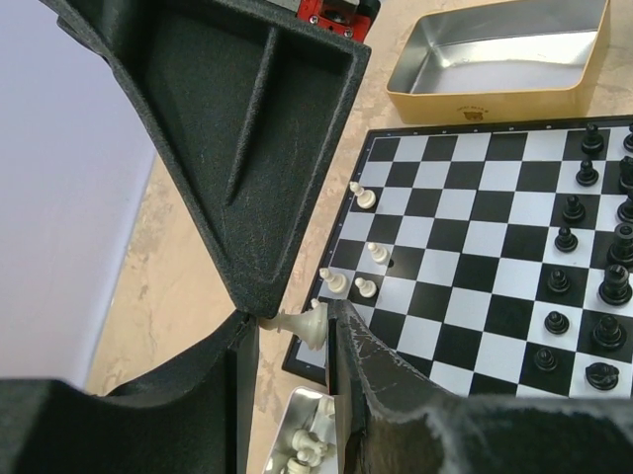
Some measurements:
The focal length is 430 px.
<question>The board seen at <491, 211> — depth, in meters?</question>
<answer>The board seen at <491, 211> sits about 0.367m away.</answer>
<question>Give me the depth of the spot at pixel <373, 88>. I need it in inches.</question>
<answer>21.4in, roughly.</answer>
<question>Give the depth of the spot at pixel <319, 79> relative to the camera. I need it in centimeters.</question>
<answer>11.7cm from the camera.</answer>
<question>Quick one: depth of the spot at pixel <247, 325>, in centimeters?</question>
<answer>Approximately 11.9cm.</answer>
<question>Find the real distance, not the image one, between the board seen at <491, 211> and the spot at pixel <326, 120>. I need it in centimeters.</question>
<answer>They're about 29.0cm apart.</answer>
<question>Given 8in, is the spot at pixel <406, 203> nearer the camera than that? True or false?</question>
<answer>False.</answer>
